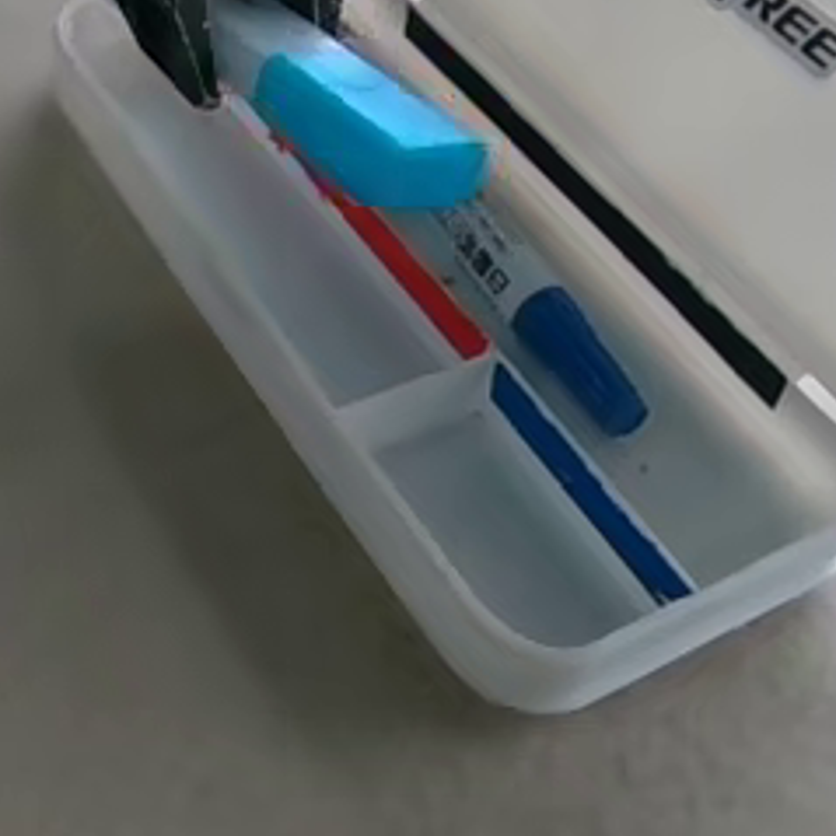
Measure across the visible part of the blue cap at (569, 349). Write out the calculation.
True size ≈ 3.4 cm
Edges: (530, 295), (628, 431)
Apparent size = √((628 - 530)² + (431 - 295)²) = 168 px
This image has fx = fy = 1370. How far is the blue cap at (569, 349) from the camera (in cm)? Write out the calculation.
Depth = focal length · true size / apparent size = 1370 · 3.4 / 168 = 27.7 cm
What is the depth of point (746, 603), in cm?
23.7
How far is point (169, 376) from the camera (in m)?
0.268
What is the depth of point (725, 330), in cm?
27.6
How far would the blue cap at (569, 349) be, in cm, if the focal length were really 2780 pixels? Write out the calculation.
Depth = focal length · true size / apparent size = 2780 · 3.4 / 168 = 56.3 cm
